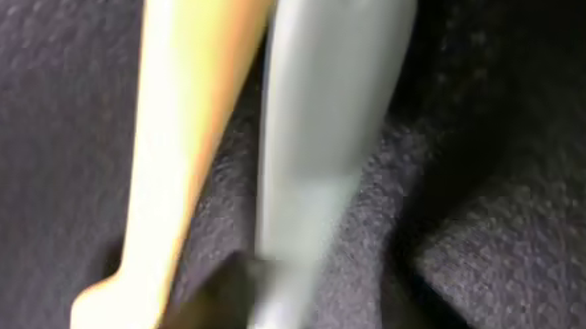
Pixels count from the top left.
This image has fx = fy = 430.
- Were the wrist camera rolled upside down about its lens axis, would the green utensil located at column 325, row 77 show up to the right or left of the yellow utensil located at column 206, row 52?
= left
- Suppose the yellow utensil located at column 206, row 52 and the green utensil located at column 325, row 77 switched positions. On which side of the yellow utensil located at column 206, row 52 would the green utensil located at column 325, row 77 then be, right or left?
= left
